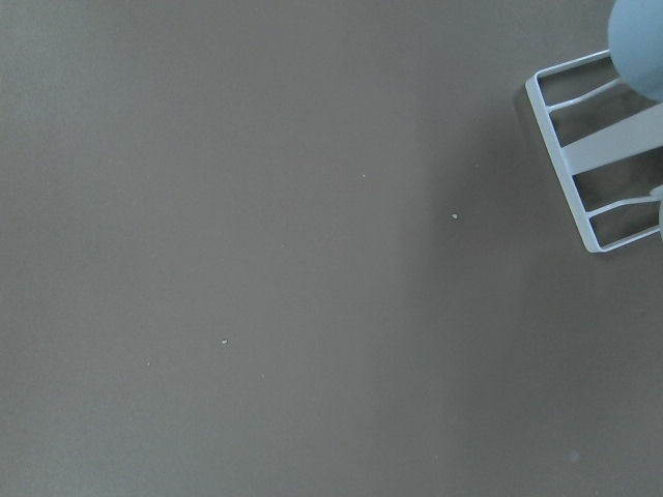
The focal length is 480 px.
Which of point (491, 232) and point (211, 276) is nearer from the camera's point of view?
point (211, 276)

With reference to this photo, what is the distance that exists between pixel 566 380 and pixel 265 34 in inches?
12.43

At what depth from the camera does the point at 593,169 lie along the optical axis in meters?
0.34

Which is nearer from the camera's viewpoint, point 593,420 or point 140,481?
point 140,481

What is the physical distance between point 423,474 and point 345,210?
0.18 m

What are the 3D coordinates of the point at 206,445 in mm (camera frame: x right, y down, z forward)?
(-80, 125, 309)

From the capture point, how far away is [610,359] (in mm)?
341

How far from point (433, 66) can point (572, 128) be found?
11.0cm

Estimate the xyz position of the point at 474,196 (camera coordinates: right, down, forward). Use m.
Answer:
(0.099, -0.038, 0.335)

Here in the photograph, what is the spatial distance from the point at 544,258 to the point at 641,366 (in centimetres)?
10.6

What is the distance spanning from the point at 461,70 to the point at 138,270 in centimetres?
25.8

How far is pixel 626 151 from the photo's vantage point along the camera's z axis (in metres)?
0.29

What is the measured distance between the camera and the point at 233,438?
1.021ft

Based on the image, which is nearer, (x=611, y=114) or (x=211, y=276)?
(x=211, y=276)

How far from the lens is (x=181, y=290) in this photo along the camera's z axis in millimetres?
311

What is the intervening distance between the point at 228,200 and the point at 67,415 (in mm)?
169

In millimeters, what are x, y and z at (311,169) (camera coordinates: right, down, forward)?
(-14, -55, 324)

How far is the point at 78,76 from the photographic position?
1.019ft

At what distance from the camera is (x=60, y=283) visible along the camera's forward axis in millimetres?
304

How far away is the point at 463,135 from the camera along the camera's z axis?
337 mm

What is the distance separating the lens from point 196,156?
0.32m
